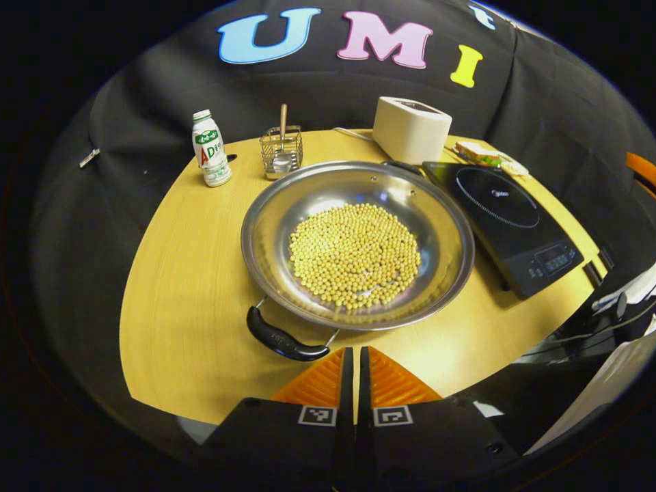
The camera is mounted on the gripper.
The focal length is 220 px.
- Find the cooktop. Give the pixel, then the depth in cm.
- column 507, row 223, 28 cm
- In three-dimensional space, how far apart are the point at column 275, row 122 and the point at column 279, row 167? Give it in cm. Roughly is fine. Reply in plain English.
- I get 40 cm.
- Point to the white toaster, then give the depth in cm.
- column 411, row 127, 38 cm
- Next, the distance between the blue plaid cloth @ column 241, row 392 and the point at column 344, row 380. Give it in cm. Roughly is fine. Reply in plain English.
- I'd need a view that shows the blue plaid cloth, and this one doesn't.
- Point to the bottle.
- column 211, row 148
